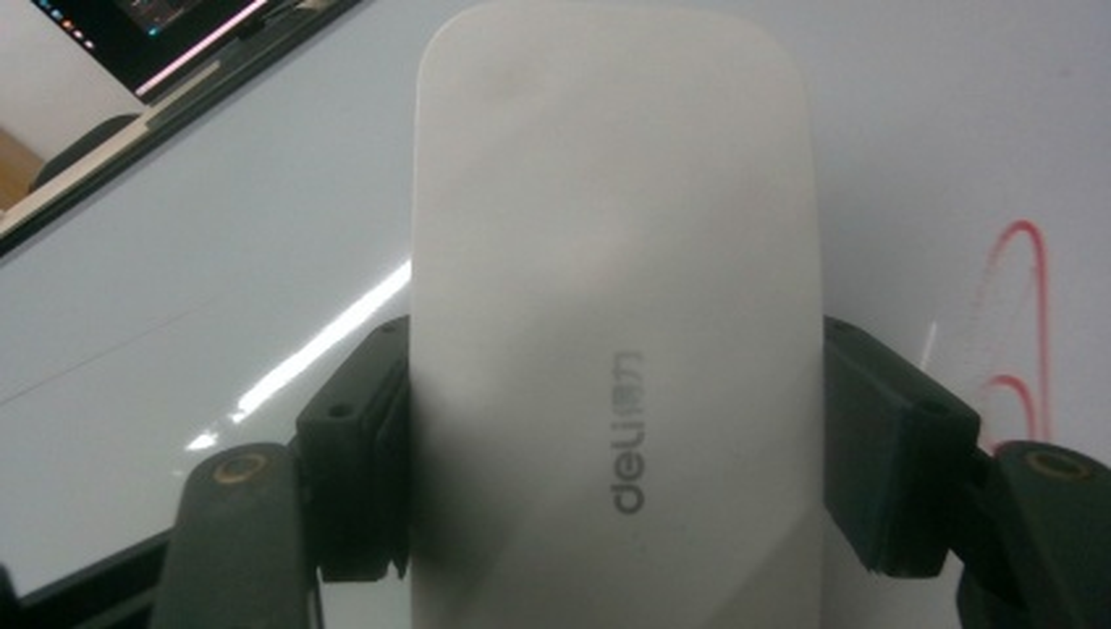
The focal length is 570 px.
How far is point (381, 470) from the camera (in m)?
0.072
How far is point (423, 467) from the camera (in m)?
0.082
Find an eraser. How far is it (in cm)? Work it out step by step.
Location: (609, 328)
Edges: (412, 314), (821, 314)
Size in the image = 821 - 412 = 409 px
True size: about 6.1 cm
Depth = focal length * true size / size in the image = 570 * 6.1 / 409 = 8.5 cm
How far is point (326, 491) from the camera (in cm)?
7.0
